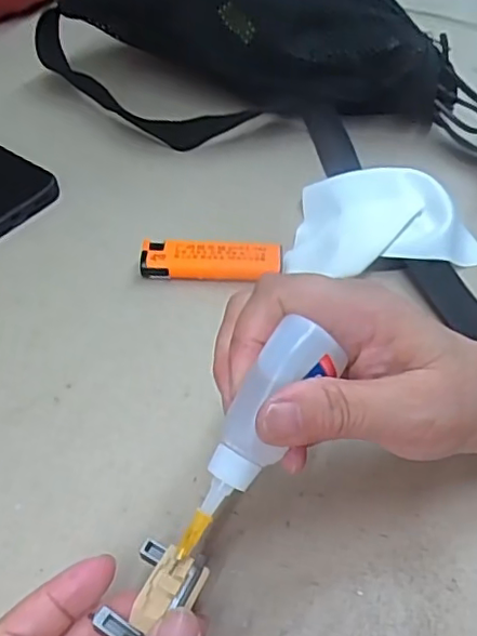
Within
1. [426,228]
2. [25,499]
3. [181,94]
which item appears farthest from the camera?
[181,94]

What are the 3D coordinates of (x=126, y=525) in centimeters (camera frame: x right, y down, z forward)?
(-4.8, 9.0, 26.1)

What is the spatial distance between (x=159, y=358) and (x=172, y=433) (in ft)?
0.155

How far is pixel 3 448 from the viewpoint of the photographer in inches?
11.33

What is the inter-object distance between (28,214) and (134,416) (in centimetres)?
16.8

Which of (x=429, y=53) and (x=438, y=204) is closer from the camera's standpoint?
(x=438, y=204)

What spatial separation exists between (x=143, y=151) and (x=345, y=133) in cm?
14.4

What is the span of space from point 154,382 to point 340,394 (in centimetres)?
13.8

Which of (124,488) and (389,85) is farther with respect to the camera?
(389,85)

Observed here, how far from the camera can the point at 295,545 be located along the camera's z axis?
0.252 metres

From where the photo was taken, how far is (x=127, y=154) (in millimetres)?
456

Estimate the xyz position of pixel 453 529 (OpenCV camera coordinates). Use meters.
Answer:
(0.093, 0.092, 0.257)

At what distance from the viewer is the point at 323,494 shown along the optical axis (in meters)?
0.269

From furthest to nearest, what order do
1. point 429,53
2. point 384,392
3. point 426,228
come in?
1. point 429,53
2. point 426,228
3. point 384,392

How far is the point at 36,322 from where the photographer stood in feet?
1.123

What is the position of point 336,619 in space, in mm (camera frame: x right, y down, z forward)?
(39, 119, 232)

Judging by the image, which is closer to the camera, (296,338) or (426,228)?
(296,338)

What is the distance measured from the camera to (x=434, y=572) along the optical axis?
24.4 cm

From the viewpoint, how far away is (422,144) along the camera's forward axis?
0.464 meters

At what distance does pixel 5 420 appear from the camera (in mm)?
299

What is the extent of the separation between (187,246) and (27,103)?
0.222 m

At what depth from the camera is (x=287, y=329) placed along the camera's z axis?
0.212m

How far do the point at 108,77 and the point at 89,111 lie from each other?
0.049m
